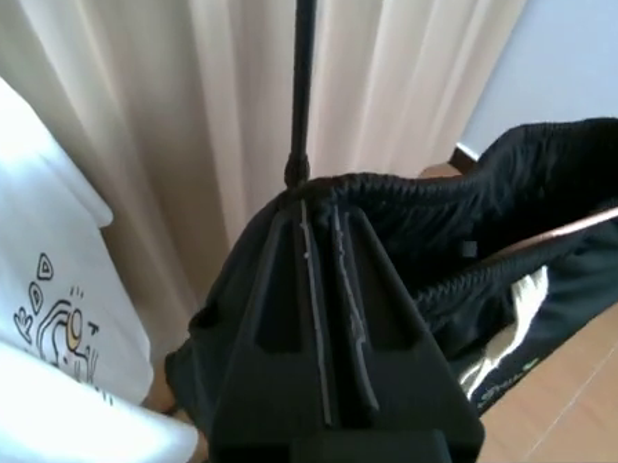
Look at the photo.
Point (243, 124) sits 84.0 cm from the camera.
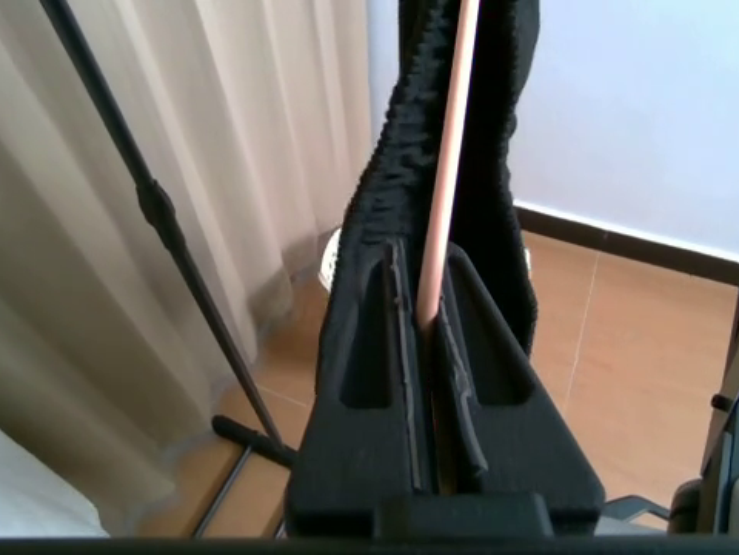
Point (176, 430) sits 118.6 cm from the camera.
